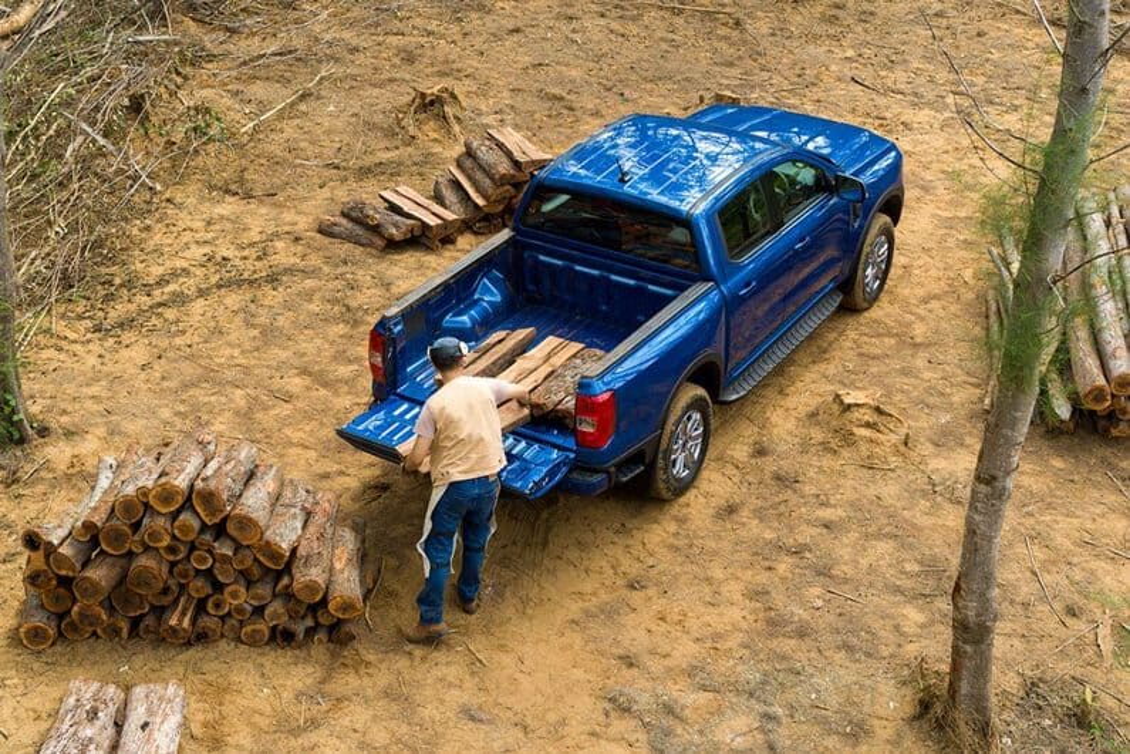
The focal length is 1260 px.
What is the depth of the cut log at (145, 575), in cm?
678.1
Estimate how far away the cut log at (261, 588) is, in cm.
695.3
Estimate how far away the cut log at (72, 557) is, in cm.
672.3
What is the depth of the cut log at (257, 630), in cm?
700.8
